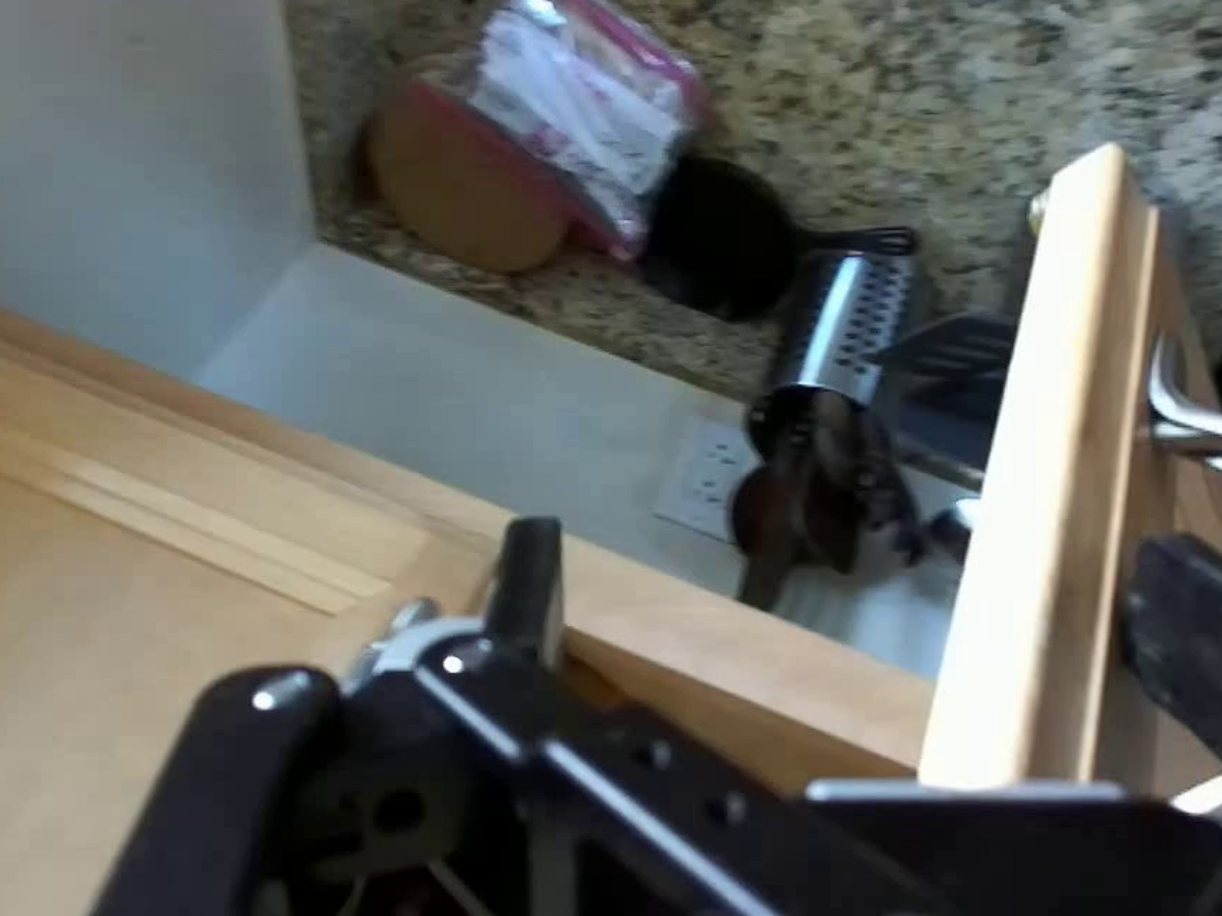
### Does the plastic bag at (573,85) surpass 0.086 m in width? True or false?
True.

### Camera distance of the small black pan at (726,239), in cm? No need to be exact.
89 cm.

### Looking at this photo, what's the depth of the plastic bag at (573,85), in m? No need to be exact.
0.78 m.

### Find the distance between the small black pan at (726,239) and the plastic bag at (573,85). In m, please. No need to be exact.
0.19 m.

